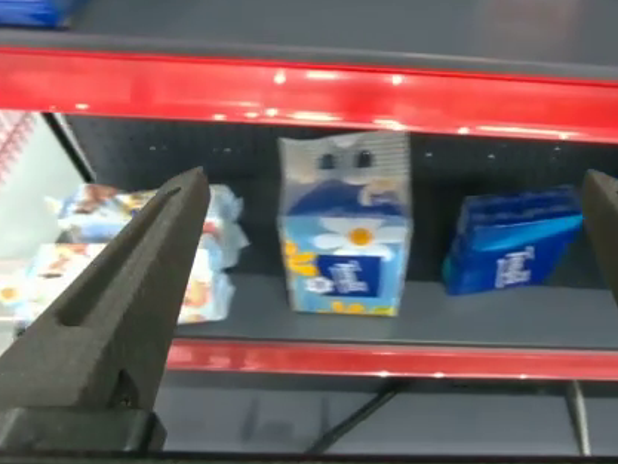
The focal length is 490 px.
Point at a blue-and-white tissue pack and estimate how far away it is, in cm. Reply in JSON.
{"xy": [346, 221], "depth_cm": 50.7}
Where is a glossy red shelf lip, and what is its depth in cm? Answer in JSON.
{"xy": [171, 88], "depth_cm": 31.2}
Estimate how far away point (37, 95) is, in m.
0.314
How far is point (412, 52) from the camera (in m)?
0.318
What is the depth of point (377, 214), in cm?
50.8
